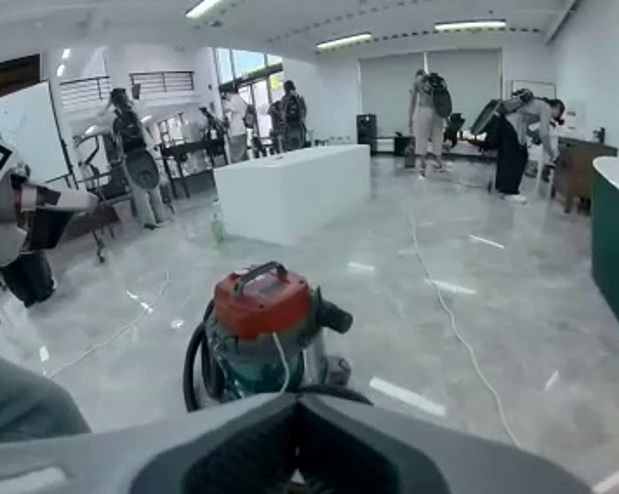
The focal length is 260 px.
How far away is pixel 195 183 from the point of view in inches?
167.47

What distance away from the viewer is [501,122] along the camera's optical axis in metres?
2.341

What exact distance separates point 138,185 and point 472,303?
9.909 ft

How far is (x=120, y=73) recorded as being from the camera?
9.686 ft

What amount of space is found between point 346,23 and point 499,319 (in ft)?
19.508

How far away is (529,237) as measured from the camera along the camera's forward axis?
1676mm

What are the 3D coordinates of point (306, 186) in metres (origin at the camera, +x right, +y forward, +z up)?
(-0.018, 1.894, 0.442)

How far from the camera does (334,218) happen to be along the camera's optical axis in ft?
7.589

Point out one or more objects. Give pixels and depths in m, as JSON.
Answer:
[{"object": "vacuum", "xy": [259, 326], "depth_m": 0.533}]

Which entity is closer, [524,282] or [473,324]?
[473,324]

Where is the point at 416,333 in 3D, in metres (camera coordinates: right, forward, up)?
(0.435, 0.979, -0.344)

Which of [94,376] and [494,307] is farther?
[494,307]

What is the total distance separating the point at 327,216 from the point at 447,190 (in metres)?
1.809

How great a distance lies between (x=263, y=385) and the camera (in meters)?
0.583

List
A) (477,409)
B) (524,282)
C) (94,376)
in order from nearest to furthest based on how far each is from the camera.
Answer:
(477,409) → (94,376) → (524,282)

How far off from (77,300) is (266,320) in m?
1.819

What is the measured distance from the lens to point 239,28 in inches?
156.26

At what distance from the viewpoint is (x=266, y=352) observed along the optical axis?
0.537 m
